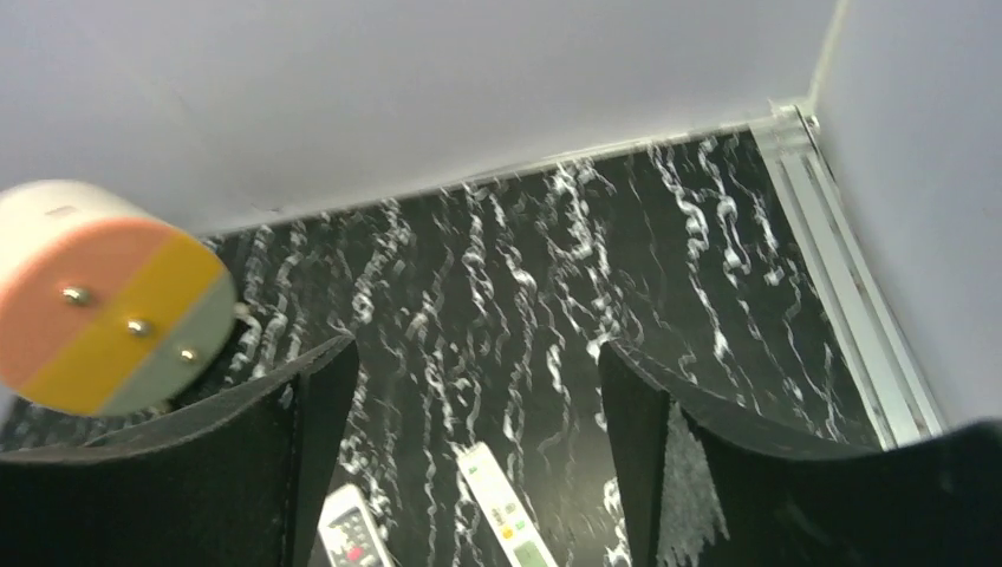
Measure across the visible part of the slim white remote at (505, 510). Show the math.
Real size ≈ 3.7 cm
Opposite edges: (488, 520), (521, 502)
Size in pixels = √((521 - 488)² + (520 - 502)²) = 38 px
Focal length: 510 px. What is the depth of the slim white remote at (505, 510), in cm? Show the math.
Depth = focal length · real size / size in pixels = 510 · 3.7 / 38 = 49.7 cm
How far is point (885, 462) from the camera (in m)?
0.044
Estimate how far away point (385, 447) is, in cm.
57.7
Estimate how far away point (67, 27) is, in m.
0.561
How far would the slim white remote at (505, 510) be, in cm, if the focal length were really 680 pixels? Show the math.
Depth = focal length · real size / size in pixels = 680 · 3.7 / 38 = 66.2 cm
